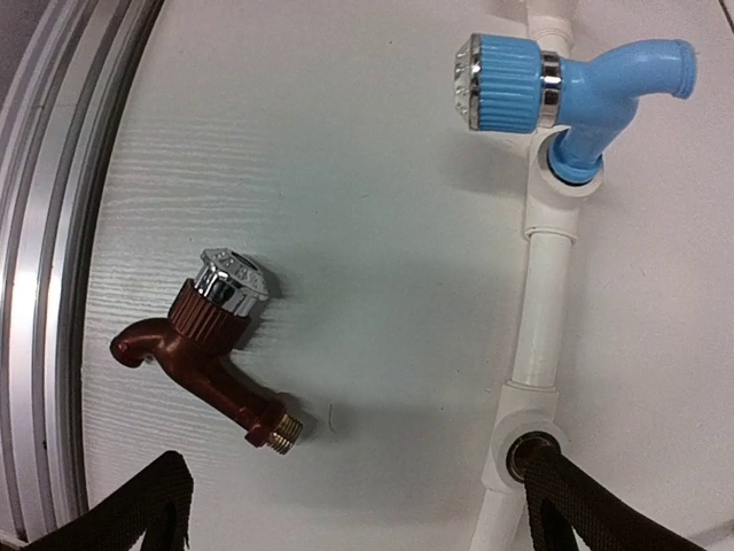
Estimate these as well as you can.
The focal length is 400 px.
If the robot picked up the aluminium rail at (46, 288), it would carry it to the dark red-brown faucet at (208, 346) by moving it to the right in the frame.
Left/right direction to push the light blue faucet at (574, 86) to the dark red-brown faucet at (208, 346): left.
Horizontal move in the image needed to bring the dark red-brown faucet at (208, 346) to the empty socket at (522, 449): right.
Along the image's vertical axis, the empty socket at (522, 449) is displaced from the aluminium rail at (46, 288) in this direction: down.
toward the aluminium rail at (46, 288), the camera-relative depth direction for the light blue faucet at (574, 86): farther
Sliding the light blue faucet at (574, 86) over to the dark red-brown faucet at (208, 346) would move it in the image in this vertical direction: down.
